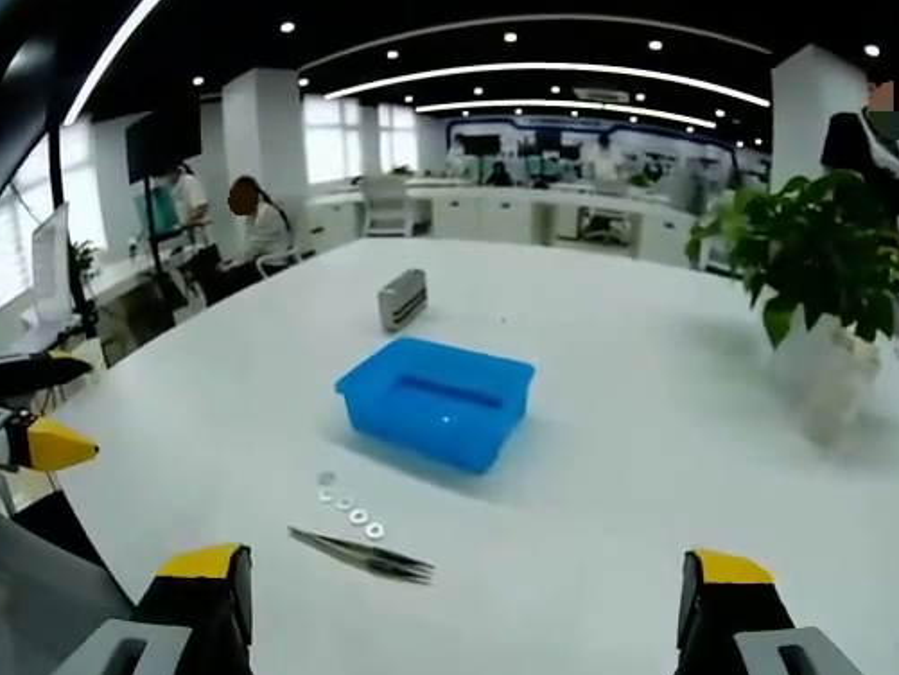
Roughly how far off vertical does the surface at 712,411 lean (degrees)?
Roughly 90°.
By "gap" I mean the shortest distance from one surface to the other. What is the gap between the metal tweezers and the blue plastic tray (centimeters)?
Roughly 9 centimeters.
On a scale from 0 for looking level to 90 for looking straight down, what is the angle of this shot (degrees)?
Roughly 27°.
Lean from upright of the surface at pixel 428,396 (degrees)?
Roughly 88°.
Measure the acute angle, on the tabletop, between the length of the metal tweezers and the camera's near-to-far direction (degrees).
Roughly 71°.
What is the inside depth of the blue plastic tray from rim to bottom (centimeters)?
Roughly 5 centimeters.
